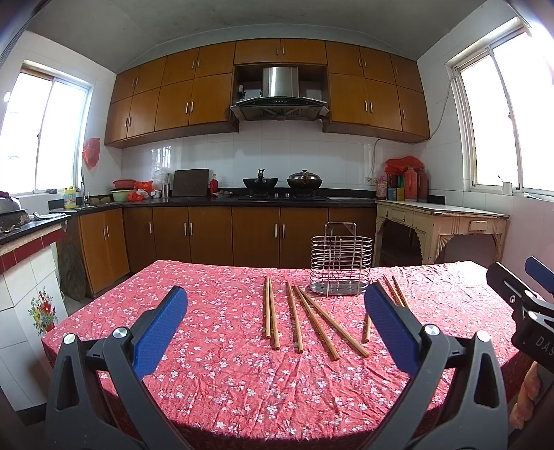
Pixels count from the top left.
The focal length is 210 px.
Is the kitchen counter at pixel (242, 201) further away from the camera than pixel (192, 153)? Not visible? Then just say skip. Nope
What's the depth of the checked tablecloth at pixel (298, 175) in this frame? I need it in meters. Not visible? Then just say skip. skip
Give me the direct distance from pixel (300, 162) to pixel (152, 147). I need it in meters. 1.75 m
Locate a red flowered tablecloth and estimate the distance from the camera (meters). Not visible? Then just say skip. (222, 381), 0.21 m
